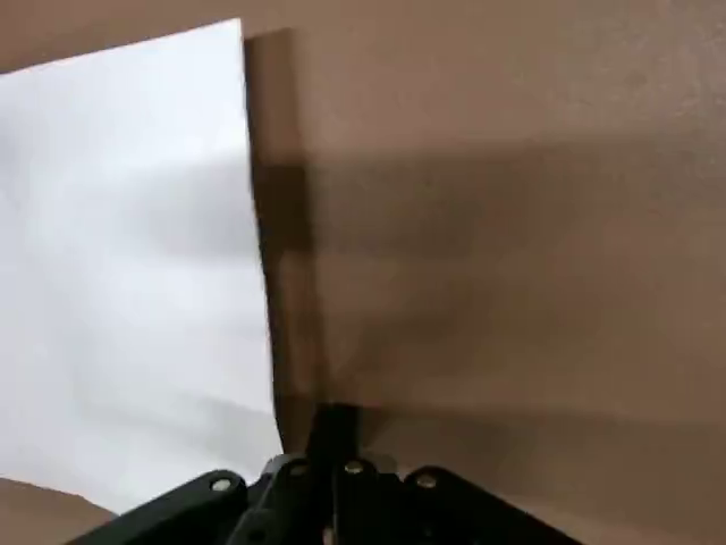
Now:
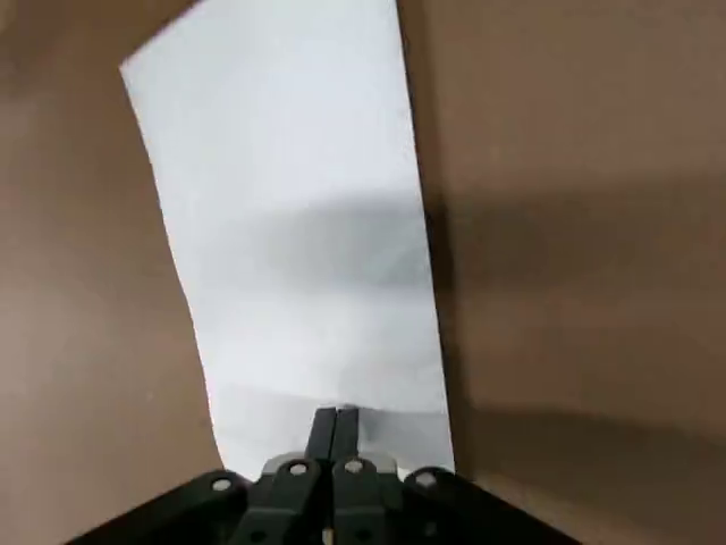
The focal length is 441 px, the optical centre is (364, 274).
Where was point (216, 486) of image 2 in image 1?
on the gripper
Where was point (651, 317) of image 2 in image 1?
[119, 338]
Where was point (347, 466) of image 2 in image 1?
on the gripper
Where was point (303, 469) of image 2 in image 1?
on the gripper
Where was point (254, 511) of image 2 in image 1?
on the gripper
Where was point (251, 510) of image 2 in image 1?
on the gripper
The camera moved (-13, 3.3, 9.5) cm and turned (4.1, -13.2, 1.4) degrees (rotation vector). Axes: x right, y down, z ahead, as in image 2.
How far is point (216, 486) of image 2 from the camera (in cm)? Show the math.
In image 1: it moves with the camera, so can't triangulate
Depth ≈ 10.1 cm
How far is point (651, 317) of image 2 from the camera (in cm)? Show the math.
In image 1: (119, 338)
Lens distortion: small
With the camera's turn undone = (119, 338) rotated by (-4.1, 13.2, -1.4) degrees = (238, 368)
Shift in x = 238 - 651 = -413 px
Pixels from centre = 238 - 364 = -126 px
Depth = (focal length * move right - pixels from centre * move ahead) / shift = (441 * (-13) - (-126) * 9.5) / (-413) = (-5733 - (-1197)) / (-413) = -4536 / (-413) = 11.0 cm
